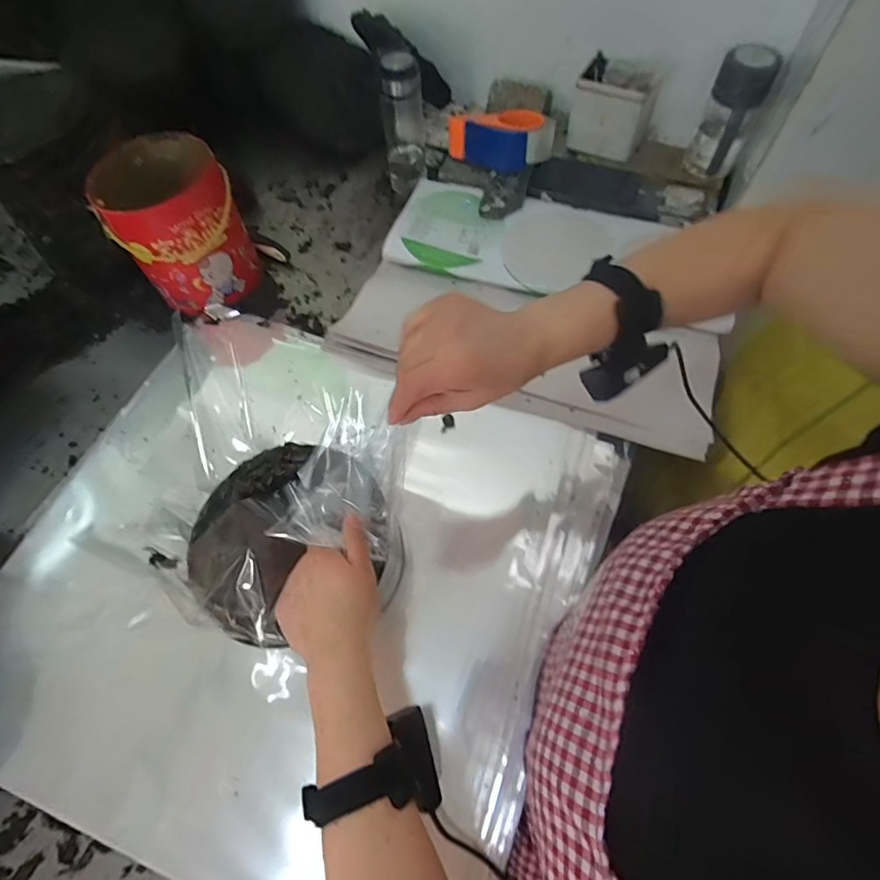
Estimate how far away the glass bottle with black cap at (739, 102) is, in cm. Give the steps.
Endpoints: (762, 44), (696, 175)
Physical size ~ 23.3 cm
Size in the image = sqrt((762 - 696)**2 + (175 - 44)**2) = 147 px
Focal length ~ 480 px
Depth = focal length * physical size / size in the image = 480 * 23.3 / 147 = 76.1 cm
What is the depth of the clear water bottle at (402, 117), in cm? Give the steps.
Endpoints: (395, 50), (407, 198)
Physical size ~ 25.3 cm
Size in the image = sqrt((407 - 395)**2 + (198 - 50)**2) = 148 px
Depth = focal length * physical size / size in the image = 480 * 25.3 / 148 = 82.1 cm
